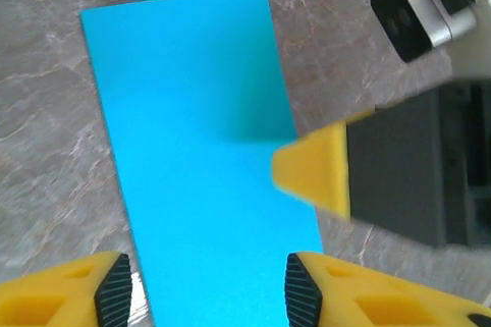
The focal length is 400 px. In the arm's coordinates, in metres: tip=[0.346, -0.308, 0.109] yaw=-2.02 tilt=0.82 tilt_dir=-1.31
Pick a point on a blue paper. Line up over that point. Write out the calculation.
Blue paper: at (193, 95)
Where the gripper would land: (66, 213)
Error right in the picture ~ 0.059 m
Error up in the picture ~ 0.052 m
Picture right, in the arm's axes = (cos(yaw), sin(yaw)) = (cos(-2.02), sin(-2.02)) = (-0.434, -0.901)
Picture up, in the arm's axes = (-sin(yaw), cos(yaw)) = (0.901, -0.434)
Move = error right * picture right + error up * picture up = 0.059 * (-0.434, -0.901) + 0.052 * (0.901, -0.434) = (0.021, -0.076) m
Target = tip + move = (0.346, -0.308) + (0.021, -0.076) = (0.367, -0.384) m
Distance to move = sqrt(0.021**2 + (-0.076)**2) = 0.079 m
Lined up to begin with (within 0.02 m)? 0.079 >= 0.02, so no
